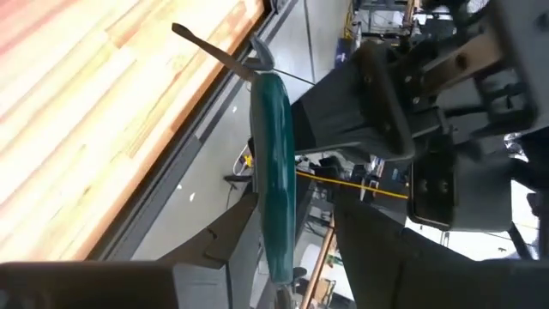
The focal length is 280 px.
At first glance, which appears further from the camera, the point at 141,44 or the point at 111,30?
the point at 141,44

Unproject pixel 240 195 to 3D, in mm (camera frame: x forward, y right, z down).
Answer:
(2559, -291, 358)

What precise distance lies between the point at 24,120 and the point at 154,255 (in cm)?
166.8

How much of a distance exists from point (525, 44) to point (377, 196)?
257.6 centimetres

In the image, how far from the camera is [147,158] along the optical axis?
16.63 inches

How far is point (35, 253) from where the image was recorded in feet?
1.026

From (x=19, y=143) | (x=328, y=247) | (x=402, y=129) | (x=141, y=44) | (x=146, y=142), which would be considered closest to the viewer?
(x=402, y=129)

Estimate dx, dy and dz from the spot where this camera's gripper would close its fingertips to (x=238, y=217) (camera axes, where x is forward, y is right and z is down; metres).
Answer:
(-0.030, -0.020, -0.001)

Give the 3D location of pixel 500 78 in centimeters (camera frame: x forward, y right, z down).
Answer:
(8.7, 7.3, -2.5)

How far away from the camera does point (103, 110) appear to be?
1.121ft

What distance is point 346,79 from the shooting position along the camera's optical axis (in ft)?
0.466

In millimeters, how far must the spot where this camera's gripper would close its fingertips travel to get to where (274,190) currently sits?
15

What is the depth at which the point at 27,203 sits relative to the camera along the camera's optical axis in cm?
29.3

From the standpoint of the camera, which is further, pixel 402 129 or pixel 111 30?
pixel 111 30

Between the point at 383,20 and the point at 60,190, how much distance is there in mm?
5438

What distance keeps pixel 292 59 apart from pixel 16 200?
2851 mm

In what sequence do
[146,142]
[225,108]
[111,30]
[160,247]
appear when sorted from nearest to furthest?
[111,30], [146,142], [160,247], [225,108]

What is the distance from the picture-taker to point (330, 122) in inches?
5.68

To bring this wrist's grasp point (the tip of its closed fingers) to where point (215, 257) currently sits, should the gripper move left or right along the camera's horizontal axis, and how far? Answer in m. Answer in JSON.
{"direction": "left", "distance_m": 0.022}

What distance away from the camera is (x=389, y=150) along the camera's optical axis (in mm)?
136

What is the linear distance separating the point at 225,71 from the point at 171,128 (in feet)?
0.512

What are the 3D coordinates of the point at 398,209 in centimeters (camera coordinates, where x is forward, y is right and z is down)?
(239.1, 109.4, 46.3)

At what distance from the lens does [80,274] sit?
0.034 m

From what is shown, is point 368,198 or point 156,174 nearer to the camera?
point 156,174

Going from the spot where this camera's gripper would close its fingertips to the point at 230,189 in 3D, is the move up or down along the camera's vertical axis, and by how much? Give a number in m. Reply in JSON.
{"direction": "down", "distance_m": 0.261}

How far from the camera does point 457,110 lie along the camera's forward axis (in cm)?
14.0

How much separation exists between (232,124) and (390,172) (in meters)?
1.546
